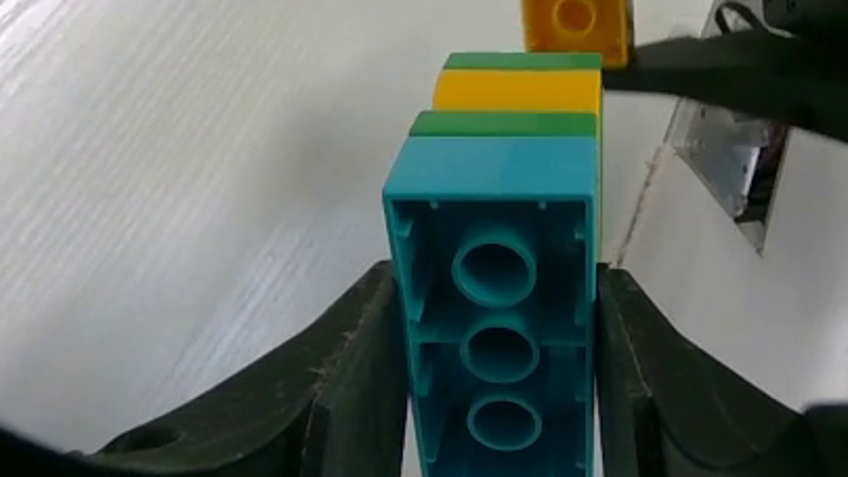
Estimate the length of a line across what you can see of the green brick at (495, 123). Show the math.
True span ≈ 3.2 cm
Edge pixels: (414, 123), (597, 123)
Span in the image = 597 - 414 = 183 px
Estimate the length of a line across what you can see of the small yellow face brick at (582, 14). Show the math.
True span ≈ 3.1 cm
Edge pixels: (524, 16), (631, 14)
Span in the image = √((631 - 524)² + (16 - 14)²) = 107 px
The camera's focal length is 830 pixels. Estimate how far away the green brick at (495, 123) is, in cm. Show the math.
Depth = focal length · true span / span in the image = 830 · 3.2 / 183 = 14.5 cm
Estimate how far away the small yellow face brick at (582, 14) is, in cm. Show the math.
Depth = focal length · true span / span in the image = 830 · 3.1 / 107 = 24.0 cm
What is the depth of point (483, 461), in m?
0.149
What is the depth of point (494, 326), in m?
0.139
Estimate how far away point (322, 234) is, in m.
0.343
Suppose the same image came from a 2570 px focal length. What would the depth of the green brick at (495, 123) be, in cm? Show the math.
Depth = focal length · true span / span in the image = 2570 · 3.2 / 183 = 44.9 cm
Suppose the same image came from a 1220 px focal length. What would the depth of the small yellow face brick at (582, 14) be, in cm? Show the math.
Depth = focal length · true span / span in the image = 1220 · 3.1 / 107 = 35.3 cm
